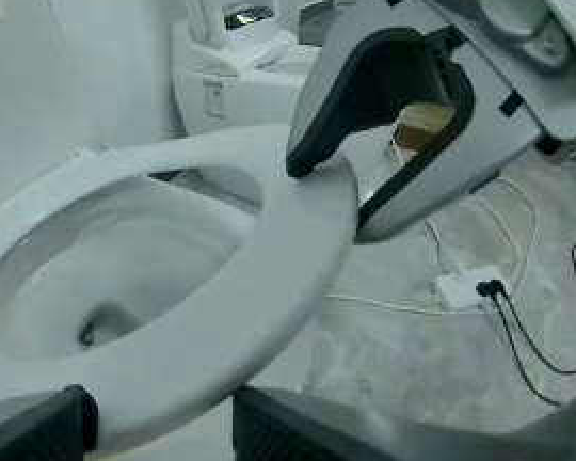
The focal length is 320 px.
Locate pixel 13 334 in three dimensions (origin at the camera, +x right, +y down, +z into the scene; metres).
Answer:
(-0.343, 0.145, 0.303)

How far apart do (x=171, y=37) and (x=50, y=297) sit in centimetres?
84.2

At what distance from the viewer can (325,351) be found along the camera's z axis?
0.718 meters

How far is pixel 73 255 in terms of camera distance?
414mm

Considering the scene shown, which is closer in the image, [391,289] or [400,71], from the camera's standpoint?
[400,71]

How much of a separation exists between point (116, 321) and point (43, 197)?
10.22 inches

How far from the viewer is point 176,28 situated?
2.555ft

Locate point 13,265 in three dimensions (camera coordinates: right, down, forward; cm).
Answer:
(-34.1, 4.9, 30.6)

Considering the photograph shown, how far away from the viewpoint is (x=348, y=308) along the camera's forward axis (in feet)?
2.620

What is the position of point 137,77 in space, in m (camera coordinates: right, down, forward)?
(-0.390, -0.439, 0.780)

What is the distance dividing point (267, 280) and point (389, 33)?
0.428ft

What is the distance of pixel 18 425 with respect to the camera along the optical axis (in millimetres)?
45

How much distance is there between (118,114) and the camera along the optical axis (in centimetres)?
75.8

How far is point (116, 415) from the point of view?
84 millimetres

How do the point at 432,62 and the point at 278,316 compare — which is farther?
the point at 432,62

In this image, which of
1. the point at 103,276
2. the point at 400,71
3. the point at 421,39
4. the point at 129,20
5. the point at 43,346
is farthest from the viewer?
the point at 129,20

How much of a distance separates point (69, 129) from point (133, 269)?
243 millimetres

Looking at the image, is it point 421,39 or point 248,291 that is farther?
point 421,39

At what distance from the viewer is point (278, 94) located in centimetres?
74.6

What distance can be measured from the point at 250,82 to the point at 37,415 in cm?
79.5

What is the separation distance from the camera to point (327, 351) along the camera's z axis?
0.719 metres

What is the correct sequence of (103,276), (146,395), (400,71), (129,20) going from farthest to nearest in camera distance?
(129,20) > (103,276) > (400,71) > (146,395)

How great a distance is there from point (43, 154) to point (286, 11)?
1.666 m
